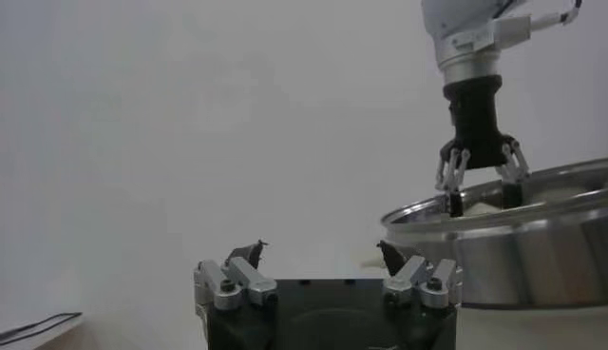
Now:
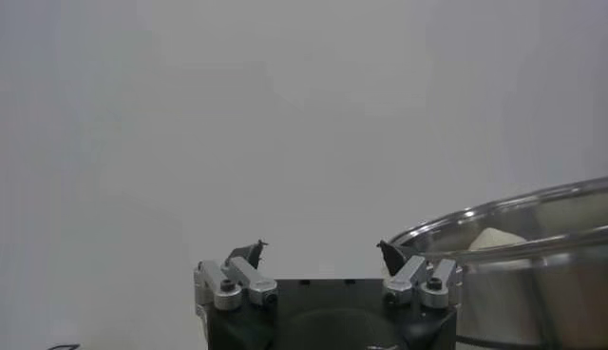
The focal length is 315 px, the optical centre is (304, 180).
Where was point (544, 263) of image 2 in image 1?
[524, 229]
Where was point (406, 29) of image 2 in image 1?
[406, 11]
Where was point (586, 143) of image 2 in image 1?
[579, 131]
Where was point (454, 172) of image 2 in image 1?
hidden
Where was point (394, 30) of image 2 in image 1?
[394, 13]
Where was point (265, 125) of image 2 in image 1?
[264, 104]
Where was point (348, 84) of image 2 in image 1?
[347, 65]
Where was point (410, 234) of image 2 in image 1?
[403, 212]
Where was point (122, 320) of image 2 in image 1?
[121, 291]
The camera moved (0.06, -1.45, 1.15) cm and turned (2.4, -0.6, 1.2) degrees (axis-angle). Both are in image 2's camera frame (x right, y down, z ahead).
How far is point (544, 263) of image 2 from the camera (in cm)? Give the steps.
In image 1: (524, 229)
Lens distortion: small
With the camera's turn undone = (524, 229) rotated by (-2.4, 0.6, -1.2) degrees = (532, 238)
Parallax in y = 238 - 263 = -25 px
Pixels from centre = 238 - 180 = 58 px
Depth = (focal length × move down - pixels from centre × move ahead) / parallax = (315 × (-1.45) - 58 × 1.15) / (-25) = (-456.75 - 66.7) / (-25) = -523.45 / (-25) = 20.9 cm
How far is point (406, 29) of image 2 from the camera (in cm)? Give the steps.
In image 1: (406, 11)
Lens distortion: small
With the camera's turn undone = (406, 11) rotated by (-2.4, 0.6, -1.2) degrees = (404, 25)
Parallax in y = 25 - 29 = -4 px, too small to triangulate
Depth by eye ≈ 69.2 cm
